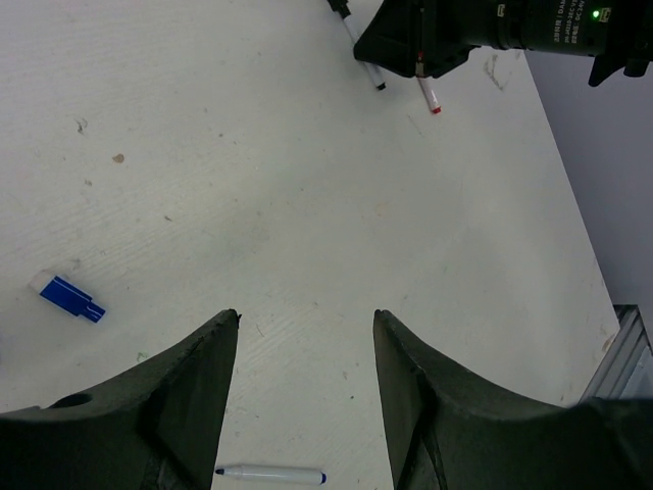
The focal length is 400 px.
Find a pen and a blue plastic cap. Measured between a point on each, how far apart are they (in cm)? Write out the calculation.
Pen: pixel (243, 472), depth ≈ 27.4 cm
Blue plastic cap: pixel (59, 291), depth ≈ 21.8 cm
Difference in the image plane ≈ 15.9 cm
Depth difference = 27.4 - 21.8 = 5.6 cm
Distance = √(difference in the image plane² + depth difference²) = √(15.9² + 5.6²) = 16.9 cm
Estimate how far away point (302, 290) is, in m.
0.315
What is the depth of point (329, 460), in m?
0.315
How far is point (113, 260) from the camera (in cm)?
24.4
